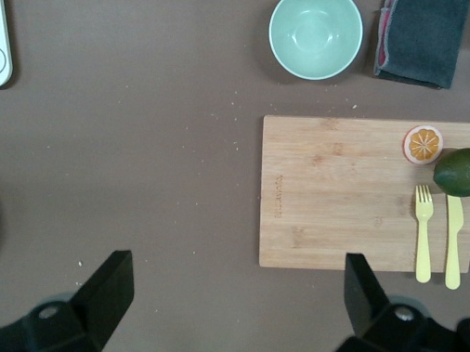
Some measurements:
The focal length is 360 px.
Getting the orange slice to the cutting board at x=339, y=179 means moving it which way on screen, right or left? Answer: left
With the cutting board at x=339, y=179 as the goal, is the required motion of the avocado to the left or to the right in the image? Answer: left
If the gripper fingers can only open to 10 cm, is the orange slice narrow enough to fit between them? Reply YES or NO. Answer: YES
